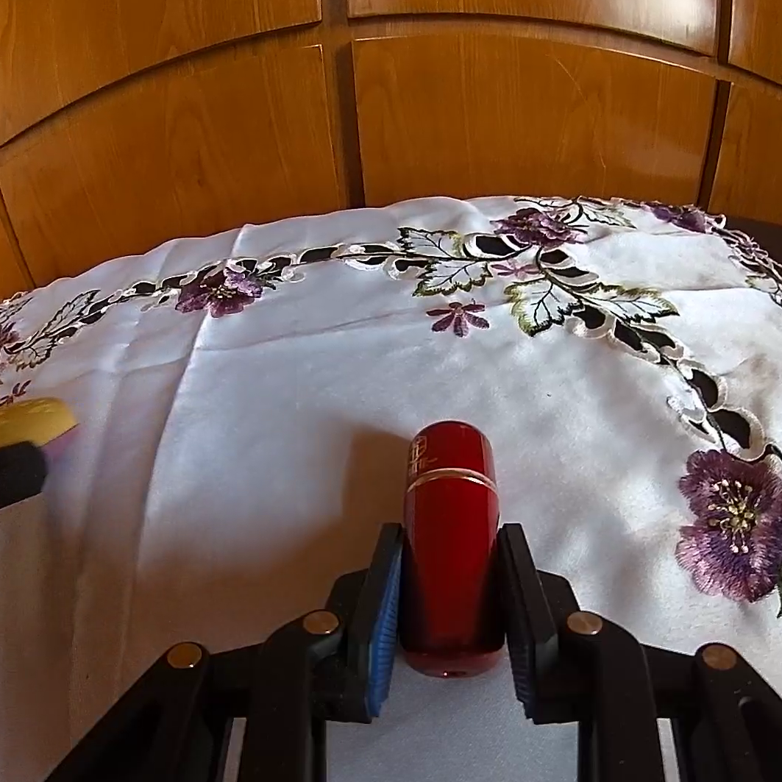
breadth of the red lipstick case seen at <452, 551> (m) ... 0.022
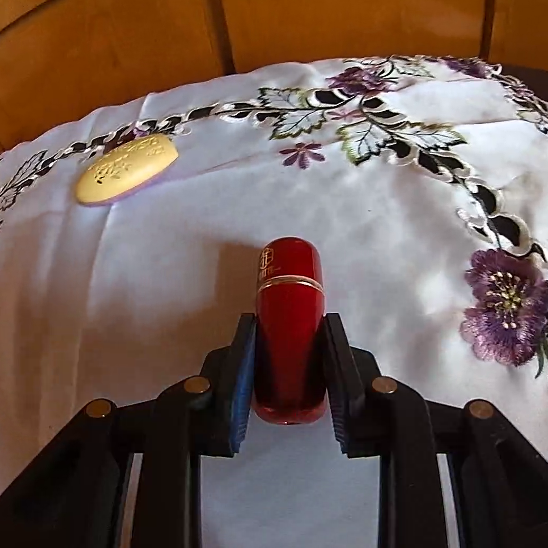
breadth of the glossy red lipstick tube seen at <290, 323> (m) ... 0.021
